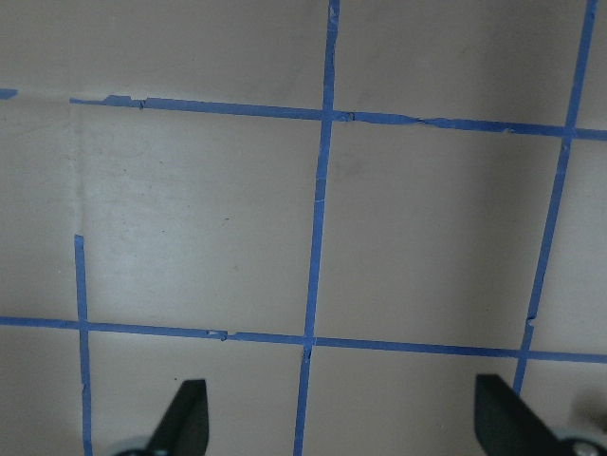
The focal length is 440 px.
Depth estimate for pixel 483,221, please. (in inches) From the lens, pixel 483,221 is about 17.9 inches away.
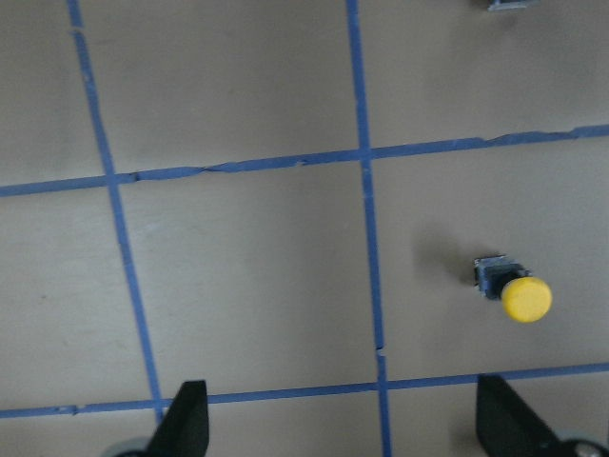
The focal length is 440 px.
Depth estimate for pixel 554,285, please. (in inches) From the lens, pixel 554,285 is about 17.0 inches away.
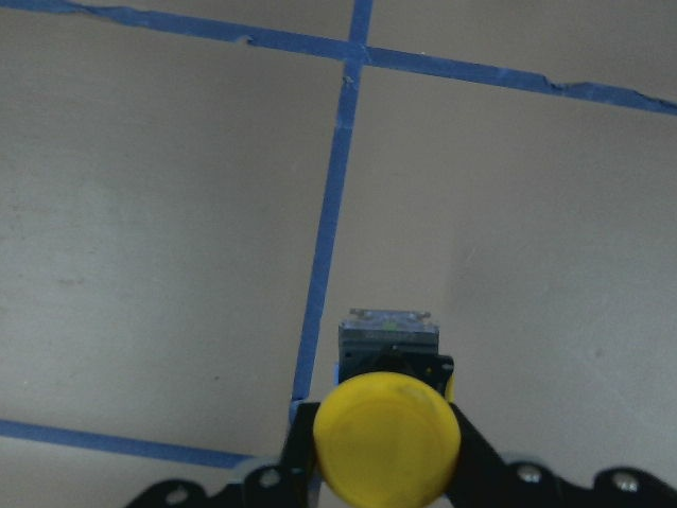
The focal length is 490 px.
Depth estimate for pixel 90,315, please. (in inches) From the lens, pixel 90,315 is about 11.2 inches away.
